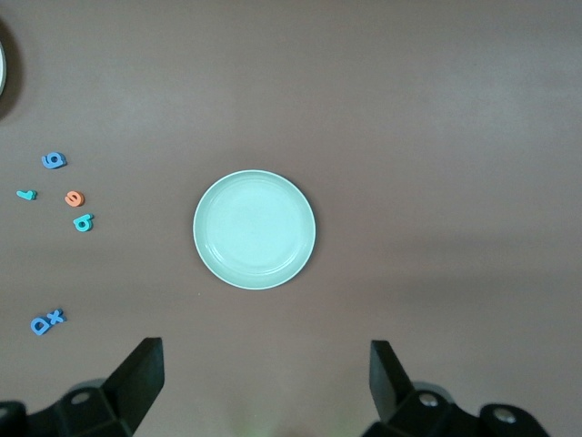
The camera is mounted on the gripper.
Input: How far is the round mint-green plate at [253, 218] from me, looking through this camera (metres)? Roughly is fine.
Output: roughly 0.59 metres
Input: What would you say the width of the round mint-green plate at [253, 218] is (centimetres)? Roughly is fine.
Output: roughly 20 centimetres
